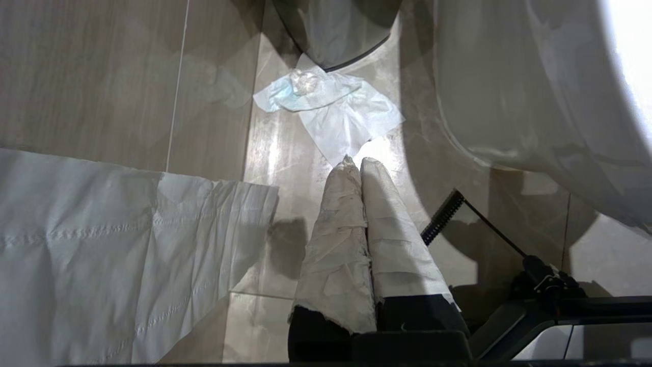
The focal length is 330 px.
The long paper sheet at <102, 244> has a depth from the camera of 4.9 in.
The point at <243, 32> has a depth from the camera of 21.8 in.
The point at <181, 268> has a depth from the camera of 7.8 in.
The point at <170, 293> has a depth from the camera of 7.5 in.
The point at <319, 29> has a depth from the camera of 19.4 in.
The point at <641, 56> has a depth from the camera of 7.7 in.
